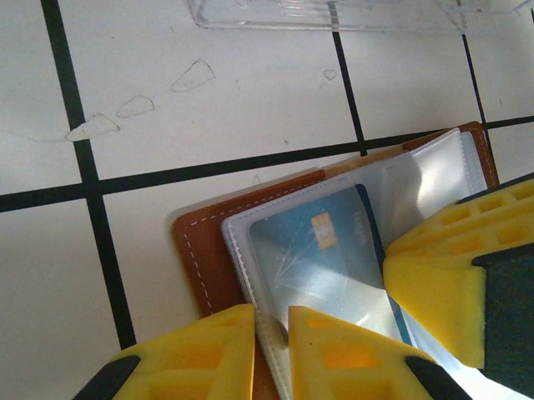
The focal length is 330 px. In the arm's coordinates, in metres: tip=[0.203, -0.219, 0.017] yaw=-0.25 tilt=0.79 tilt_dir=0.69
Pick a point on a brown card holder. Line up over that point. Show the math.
Brown card holder: pixel (197, 237)
Where the gripper would land: (266, 320)
Offset right in the picture ≈ -0.020 m
Offset up in the picture ≈ 0.024 m
Picture right, in the arm's axes = (cos(yaw), sin(yaw)) = (cos(-0.25), sin(-0.25)) = (0.969, -0.247)
Picture up, in the arm's axes = (-sin(yaw), cos(yaw)) = (0.247, 0.969)
Move = offset right × picture right + offset up × picture up = -0.020 × (0.969, -0.247) + 0.024 × (0.247, 0.969) = (-0.013, 0.028) m
Target = tip + move = (0.203, -0.219) + (-0.013, 0.028) = (0.190, -0.191) m
Distance to move = √((-0.013)² + 0.028²) = 0.031 m
Already lined up (within 0.02 m)? 0.031 ≥ 0.02, so no
